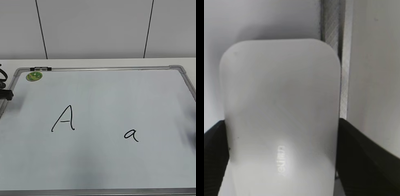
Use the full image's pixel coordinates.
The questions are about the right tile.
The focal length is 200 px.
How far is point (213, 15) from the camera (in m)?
0.13
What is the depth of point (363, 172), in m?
0.08
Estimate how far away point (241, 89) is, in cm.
10.0
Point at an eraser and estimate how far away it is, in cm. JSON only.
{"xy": [280, 118], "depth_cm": 10.4}
